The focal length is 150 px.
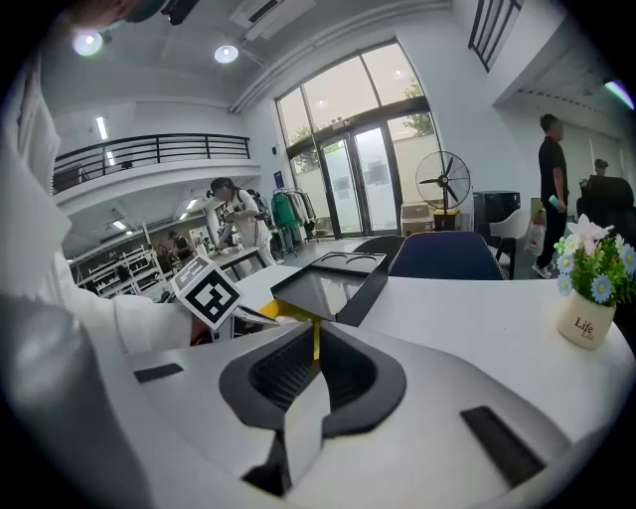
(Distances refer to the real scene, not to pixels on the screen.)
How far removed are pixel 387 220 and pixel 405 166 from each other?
1.192 metres

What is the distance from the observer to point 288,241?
360.6cm

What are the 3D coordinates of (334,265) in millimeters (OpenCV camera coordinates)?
(40, 45, 396)

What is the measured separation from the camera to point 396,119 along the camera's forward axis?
7.325ft

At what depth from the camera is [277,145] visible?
3.493 metres

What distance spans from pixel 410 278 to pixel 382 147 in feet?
10.726

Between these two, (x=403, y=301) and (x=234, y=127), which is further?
(x=234, y=127)

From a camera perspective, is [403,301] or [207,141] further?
[207,141]

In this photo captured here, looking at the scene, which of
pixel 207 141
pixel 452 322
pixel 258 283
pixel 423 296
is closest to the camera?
pixel 452 322

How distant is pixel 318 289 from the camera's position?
1.078ft

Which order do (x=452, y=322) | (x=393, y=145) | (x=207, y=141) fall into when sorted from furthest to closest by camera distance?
1. (x=207, y=141)
2. (x=393, y=145)
3. (x=452, y=322)

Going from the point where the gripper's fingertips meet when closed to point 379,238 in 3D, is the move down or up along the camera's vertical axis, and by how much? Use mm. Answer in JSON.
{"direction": "up", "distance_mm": 133}

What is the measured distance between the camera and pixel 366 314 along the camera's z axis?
303 millimetres

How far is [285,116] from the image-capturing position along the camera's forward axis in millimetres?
3430

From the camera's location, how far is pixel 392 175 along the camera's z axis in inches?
106.87

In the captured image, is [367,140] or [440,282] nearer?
[440,282]

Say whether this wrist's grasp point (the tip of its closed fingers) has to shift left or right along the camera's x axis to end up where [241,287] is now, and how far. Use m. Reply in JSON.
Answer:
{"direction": "left", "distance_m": 0.322}

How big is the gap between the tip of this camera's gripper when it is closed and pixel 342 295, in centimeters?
18.9

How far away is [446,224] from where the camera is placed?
199.7cm

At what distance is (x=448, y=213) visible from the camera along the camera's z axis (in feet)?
6.365

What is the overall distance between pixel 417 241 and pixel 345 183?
3179 mm

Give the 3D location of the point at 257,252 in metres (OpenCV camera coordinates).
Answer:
(-0.619, 0.031, 1.449)

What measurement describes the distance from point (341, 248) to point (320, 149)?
7.966 ft

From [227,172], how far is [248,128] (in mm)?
1883

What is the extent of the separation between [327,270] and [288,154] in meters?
4.350

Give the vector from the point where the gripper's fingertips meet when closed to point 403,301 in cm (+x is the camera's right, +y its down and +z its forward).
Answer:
(20.1, 6.9, 20.3)

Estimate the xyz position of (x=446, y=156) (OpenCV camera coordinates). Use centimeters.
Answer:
(170.3, -123.8, 146.3)
